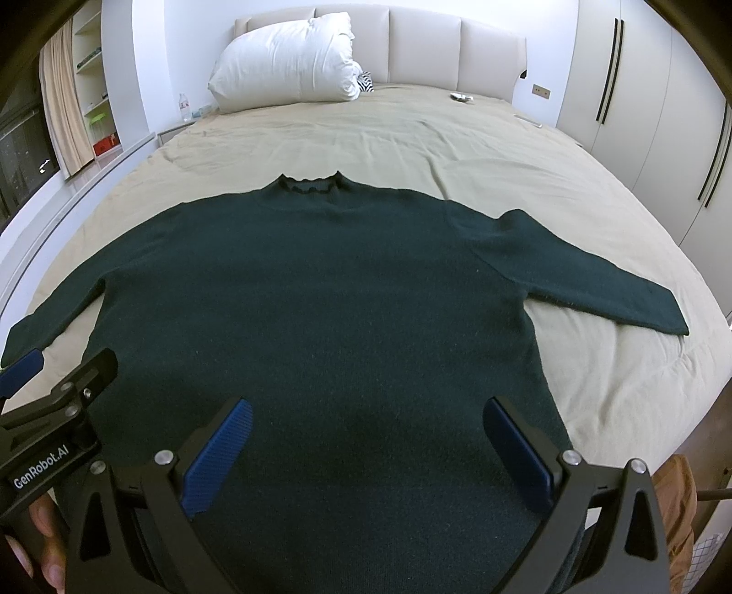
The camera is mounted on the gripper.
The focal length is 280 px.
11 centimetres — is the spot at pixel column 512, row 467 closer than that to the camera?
Yes
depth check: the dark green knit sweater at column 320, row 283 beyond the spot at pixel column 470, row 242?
No
